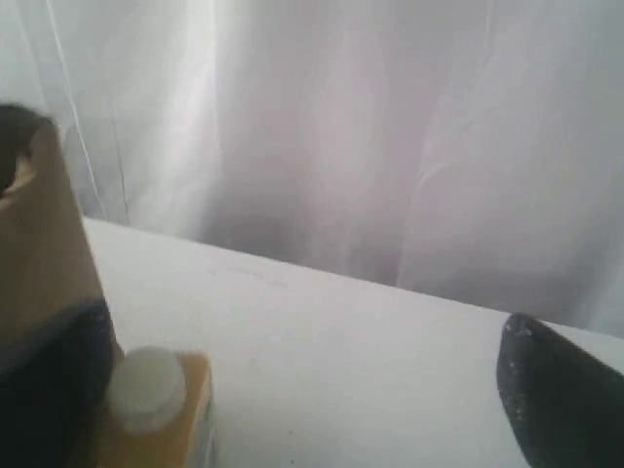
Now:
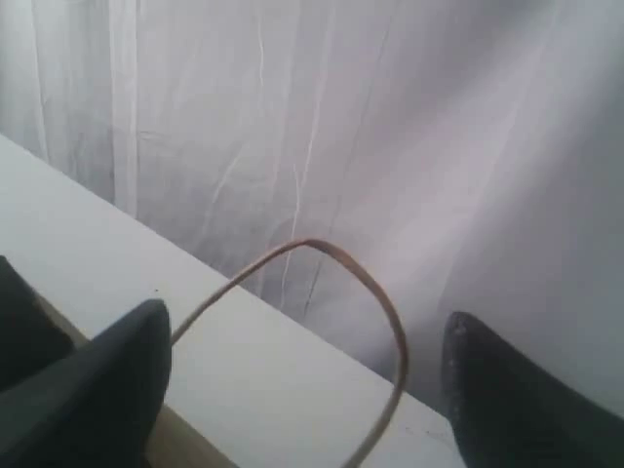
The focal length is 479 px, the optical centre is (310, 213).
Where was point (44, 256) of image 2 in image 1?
out of view
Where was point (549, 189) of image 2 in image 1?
[257, 20]
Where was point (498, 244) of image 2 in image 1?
[242, 87]
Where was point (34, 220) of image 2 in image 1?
out of view
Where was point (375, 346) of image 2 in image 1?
[192, 222]
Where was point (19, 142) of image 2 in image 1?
out of view
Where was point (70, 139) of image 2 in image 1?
out of view
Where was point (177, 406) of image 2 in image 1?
out of view
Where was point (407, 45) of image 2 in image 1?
out of view
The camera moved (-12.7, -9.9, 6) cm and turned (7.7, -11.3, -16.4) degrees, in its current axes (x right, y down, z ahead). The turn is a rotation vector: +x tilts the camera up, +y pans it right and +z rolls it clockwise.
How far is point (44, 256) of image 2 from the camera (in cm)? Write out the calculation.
Same point in image 1: out of view, so can't triangulate
Depth by eye: about 56.9 cm
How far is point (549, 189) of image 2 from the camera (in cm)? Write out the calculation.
Same point in image 1: (257, 20)
Lens distortion: small
With the camera's turn undone = (257, 20) rotated by (-7.7, 11.3, 16.4) degrees = (397, 96)
Disparity in x = 397 - 549 = -152 px
Pixels from centre = 397 - 310 = 87 px
Depth = (focal length * move right - pixels from centre * move ahead) / disparity = (479 * (-12.7) - 87 * 6) / (-152) = (-6083.3 - 522) / (-152) = -6605.3 / (-152) = 43.5 cm
